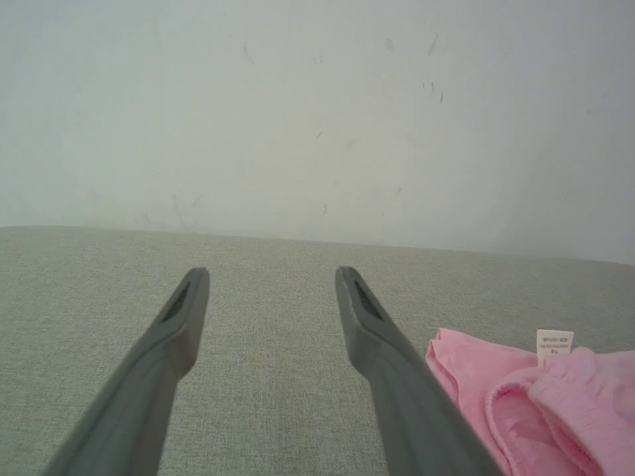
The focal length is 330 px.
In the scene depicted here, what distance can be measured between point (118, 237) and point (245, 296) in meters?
0.220

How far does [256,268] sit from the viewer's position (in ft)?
1.168

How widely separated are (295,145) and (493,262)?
333 millimetres

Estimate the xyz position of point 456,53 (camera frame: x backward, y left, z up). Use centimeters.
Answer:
(-48.3, -20.3, 27.1)

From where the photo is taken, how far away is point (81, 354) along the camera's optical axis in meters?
0.222

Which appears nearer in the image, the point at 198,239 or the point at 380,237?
the point at 198,239

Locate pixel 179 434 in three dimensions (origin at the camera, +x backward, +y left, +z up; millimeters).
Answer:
(-186, 81, -117)

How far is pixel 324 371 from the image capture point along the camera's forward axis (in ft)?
0.785

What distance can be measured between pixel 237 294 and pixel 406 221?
15.99 inches

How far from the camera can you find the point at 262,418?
0.664ft

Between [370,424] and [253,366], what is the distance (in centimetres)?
8.7

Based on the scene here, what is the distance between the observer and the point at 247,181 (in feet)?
1.803

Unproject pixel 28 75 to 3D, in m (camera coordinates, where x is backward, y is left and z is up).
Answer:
(-0.426, 0.434, 0.245)

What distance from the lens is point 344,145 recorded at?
53.6 cm

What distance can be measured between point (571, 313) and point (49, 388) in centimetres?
46.9

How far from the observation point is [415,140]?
545mm

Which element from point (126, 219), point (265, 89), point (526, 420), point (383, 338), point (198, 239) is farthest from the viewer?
point (126, 219)

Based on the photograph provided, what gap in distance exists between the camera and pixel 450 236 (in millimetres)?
650

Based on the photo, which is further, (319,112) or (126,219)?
(126,219)

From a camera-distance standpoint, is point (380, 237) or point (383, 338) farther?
point (380, 237)

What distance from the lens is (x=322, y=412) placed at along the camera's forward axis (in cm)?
21.2

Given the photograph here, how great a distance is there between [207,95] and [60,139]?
25.7 cm

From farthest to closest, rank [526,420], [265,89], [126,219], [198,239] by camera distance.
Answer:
[126,219] → [265,89] → [198,239] → [526,420]
